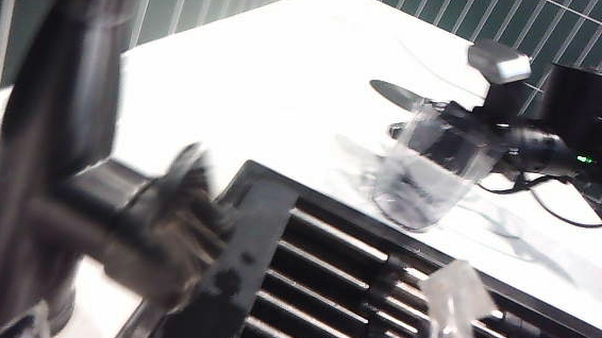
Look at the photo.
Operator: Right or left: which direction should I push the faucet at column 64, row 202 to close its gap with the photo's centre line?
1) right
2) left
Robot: 1
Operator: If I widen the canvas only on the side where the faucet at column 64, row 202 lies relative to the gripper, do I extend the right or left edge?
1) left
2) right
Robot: 1
